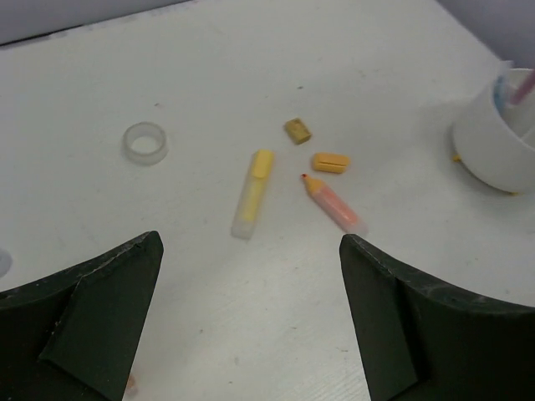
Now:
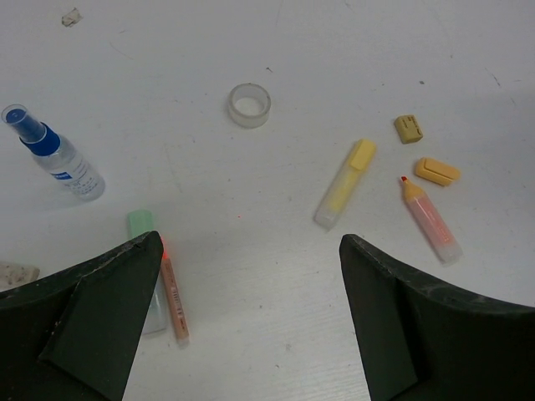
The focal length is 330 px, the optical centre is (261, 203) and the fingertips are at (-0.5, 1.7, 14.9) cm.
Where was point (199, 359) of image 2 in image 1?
out of view
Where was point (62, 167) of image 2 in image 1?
out of view
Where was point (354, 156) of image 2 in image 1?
[255, 167]
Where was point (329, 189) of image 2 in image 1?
[240, 202]
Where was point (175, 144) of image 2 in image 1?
[79, 199]
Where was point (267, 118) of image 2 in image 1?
[167, 150]
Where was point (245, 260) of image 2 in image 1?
[175, 291]
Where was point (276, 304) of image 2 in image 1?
[215, 324]
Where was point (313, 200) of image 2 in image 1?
[227, 216]
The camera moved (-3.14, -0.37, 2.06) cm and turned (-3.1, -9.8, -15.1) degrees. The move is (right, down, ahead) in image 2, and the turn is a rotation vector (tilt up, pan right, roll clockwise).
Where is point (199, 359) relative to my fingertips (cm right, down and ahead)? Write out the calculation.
In image 1: out of view, so can't triangulate
Depth ≈ 30.0 cm
Right of the camera ≈ -5.7 cm
Down from the camera ≈ 14.4 cm
Offset = (right, down, depth) − fingertips = (-5.7, 14.4, 30.0) − (-0.5, 1.7, 14.9) = (-5.2, 12.7, 15.1) cm
Is that point where the fingertips would close? no
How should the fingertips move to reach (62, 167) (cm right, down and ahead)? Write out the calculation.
In image 1: out of view, so can't triangulate
Depth ≈ 27.6 cm
Right of the camera ≈ -16.9 cm
Down from the camera ≈ -3.1 cm
Offset = (right, down, depth) − fingertips = (-16.9, -3.1, 27.6) − (-0.5, 1.7, 14.9) = (-16.4, -4.8, 12.7) cm
Is that point where the fingertips would close? no
